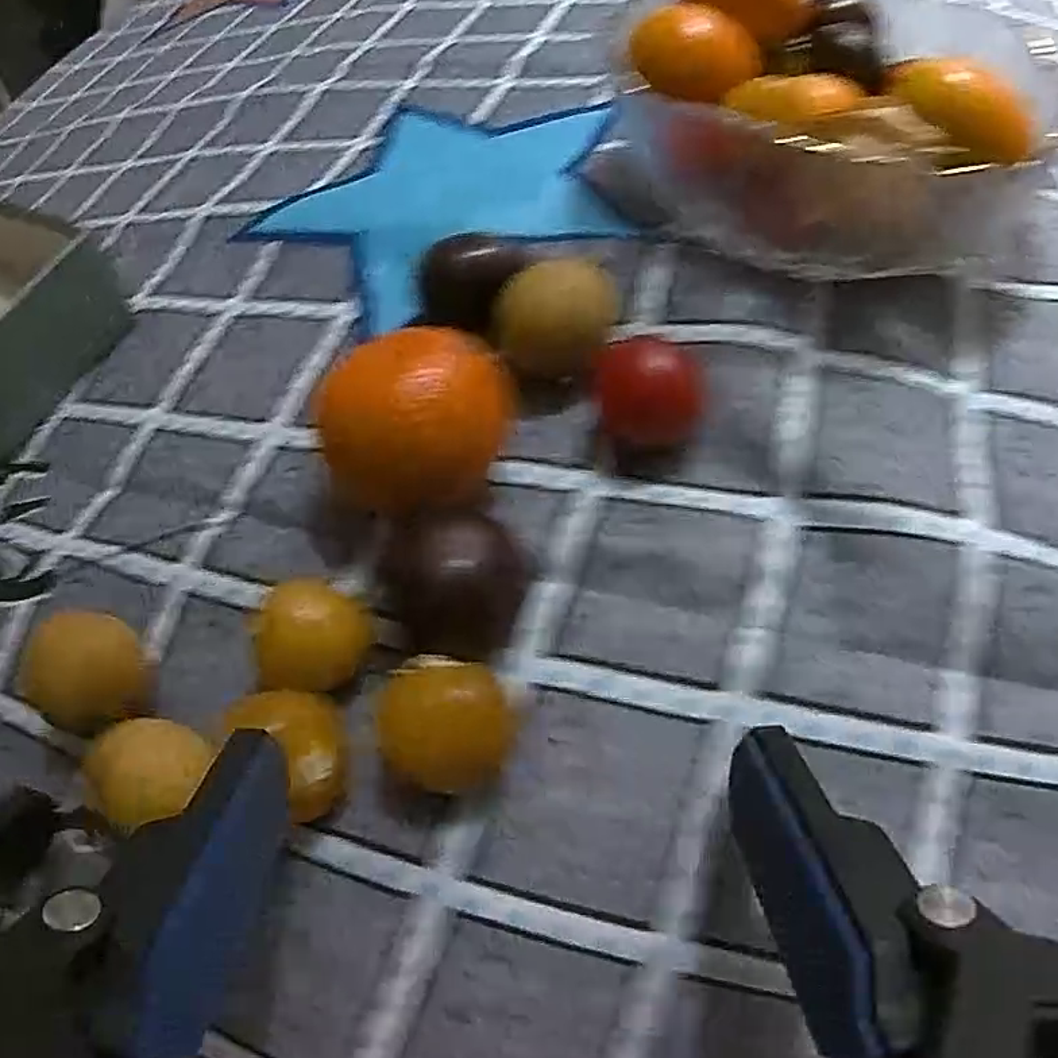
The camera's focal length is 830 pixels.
Input: If the screen darkens row by row starting at the bottom, which of the dark plum or the red tomato @ x=649, y=392 goes dark first?
Output: The dark plum
Input: In a horizontally flipped copy of this photo, which side of the yellow fruits would the red tomato @ x=649, y=392 be on: left or right?
Output: Left
Input: Which is nearer the left edge of the frame, the dark plum or the red tomato @ x=649, y=392?
Output: The dark plum
Input: If this photo were turned upside down, which would then appear higher in it: the red tomato @ x=649, y=392 or the dark plum?
Output: The dark plum
